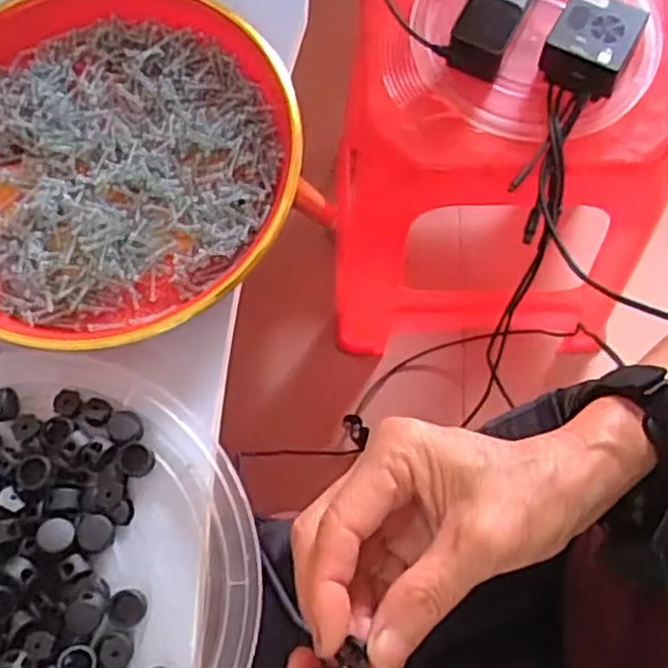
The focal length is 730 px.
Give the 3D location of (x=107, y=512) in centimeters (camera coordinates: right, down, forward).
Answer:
(-11.1, 8.8, 36.3)

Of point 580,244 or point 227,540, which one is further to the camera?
point 580,244

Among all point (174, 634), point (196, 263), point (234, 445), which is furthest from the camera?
point (234, 445)

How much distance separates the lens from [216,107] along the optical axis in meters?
0.427

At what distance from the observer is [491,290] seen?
0.930 metres

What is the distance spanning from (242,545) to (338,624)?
11.8cm

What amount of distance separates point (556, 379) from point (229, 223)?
0.801 m

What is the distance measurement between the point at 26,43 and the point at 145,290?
6.73 inches

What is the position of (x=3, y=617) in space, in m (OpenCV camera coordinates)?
(-0.149, 0.128, 0.335)

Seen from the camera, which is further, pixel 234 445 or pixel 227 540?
pixel 234 445

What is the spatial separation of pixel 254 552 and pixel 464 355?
778 millimetres

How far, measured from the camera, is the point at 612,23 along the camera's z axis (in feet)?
2.182

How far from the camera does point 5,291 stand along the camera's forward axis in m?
0.399

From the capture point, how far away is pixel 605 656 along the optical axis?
41.9 centimetres

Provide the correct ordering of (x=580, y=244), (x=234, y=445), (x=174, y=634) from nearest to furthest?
(x=174, y=634) < (x=580, y=244) < (x=234, y=445)

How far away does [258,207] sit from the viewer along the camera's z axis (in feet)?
1.336

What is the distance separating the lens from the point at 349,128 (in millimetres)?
1112

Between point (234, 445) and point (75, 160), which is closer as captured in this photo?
point (75, 160)

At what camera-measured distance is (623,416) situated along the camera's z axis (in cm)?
29.9

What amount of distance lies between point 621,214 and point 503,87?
185mm

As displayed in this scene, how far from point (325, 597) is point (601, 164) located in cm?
56.5

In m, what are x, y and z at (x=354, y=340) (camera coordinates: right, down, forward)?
(0.031, 0.010, 1.086)

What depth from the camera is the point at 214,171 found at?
1.368 feet
